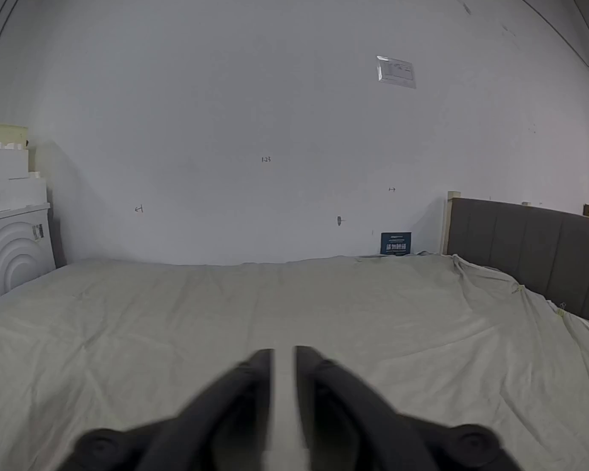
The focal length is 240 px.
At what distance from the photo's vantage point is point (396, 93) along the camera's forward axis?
3.421 feet

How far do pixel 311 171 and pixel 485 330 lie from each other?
914 millimetres

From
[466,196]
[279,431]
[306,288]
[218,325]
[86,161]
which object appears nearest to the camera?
[279,431]

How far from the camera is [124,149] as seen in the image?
0.98 metres

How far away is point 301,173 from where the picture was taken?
1084mm

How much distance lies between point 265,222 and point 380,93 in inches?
34.17

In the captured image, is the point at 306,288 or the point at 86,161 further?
the point at 86,161

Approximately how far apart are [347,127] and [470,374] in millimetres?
1063

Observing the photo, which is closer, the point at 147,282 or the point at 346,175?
the point at 147,282

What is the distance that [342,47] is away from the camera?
978 millimetres

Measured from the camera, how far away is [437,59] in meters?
1.01

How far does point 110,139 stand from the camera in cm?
96.2

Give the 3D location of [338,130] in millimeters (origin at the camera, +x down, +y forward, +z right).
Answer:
(-490, 1061, 208)

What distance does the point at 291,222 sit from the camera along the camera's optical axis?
112.0 cm

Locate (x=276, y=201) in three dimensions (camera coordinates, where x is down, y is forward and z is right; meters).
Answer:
(-0.157, 1.097, -0.081)

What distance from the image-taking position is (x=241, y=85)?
984 mm

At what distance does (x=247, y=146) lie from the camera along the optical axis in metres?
1.04

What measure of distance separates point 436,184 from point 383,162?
338 mm

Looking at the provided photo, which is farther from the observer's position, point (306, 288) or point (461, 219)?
point (461, 219)

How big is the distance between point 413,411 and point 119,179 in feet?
4.64

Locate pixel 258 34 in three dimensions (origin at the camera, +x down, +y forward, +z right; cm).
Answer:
(-100.4, 93.5, -17.1)

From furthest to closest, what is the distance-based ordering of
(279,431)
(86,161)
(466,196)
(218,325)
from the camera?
(466,196) → (86,161) → (218,325) → (279,431)

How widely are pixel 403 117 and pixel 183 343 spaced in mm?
1307
